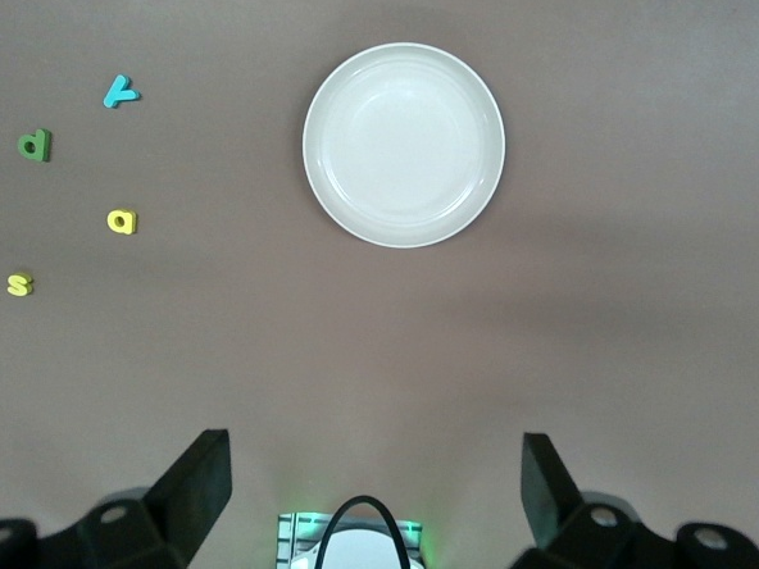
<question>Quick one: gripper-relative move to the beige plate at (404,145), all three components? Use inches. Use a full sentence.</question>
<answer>For the tool tip to get to the beige plate at (404,145), move it 0.2 in right, 5.5 in up and 14.1 in forward.</answer>
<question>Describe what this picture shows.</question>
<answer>A pale round plate and four small colourful letters lie on a greyish-brown surface, with black gripper parts and a white rounded object with a black cable at the bottom edge.</answer>
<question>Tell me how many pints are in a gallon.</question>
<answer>Eight pints</answer>
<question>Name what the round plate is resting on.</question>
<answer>The plate is resting on a plain greyish-brown surface.</answer>
